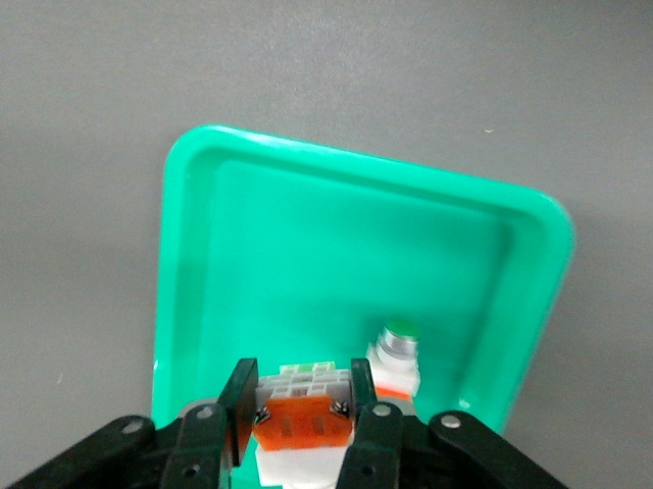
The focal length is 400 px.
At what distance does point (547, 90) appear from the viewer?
0.24m

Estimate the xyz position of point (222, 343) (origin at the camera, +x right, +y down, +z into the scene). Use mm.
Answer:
(-87, 78, 322)

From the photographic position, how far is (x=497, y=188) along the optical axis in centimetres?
23.7

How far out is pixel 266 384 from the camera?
0.505 feet

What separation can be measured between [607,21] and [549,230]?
125mm

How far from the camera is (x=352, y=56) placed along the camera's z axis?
0.822ft

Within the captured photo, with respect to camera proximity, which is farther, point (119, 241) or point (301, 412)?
point (119, 241)

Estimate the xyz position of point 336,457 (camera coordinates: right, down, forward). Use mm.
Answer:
(2, 77, 144)

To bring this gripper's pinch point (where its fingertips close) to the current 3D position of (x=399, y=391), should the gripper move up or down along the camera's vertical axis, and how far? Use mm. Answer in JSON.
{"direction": "down", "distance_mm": 40}

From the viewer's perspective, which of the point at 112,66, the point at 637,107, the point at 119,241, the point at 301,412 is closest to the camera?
the point at 301,412

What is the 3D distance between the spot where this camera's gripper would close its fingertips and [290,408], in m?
0.02

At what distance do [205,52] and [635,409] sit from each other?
0.40 metres

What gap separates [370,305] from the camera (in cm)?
29.8

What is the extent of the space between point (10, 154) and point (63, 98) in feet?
0.22

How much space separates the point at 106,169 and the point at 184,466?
0.27m

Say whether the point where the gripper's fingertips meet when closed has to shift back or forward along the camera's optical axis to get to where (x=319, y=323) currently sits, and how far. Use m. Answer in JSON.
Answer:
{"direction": "forward", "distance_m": 0.143}

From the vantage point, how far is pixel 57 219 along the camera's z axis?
0.31 metres

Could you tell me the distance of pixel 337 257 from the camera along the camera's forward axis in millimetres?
290

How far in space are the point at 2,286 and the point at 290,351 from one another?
0.25m

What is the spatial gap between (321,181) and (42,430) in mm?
366

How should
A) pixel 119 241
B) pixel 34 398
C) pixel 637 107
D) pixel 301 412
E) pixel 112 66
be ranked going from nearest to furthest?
pixel 301 412
pixel 637 107
pixel 112 66
pixel 119 241
pixel 34 398

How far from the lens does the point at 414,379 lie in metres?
0.28

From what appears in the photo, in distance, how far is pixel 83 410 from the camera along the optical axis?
0.36 meters

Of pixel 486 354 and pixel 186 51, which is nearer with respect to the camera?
pixel 186 51

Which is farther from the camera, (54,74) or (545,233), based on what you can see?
(54,74)

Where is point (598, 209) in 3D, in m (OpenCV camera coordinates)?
(0.177, -0.026, 0.259)

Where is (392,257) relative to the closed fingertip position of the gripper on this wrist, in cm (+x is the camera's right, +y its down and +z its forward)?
(5.5, -5.6, 12.1)
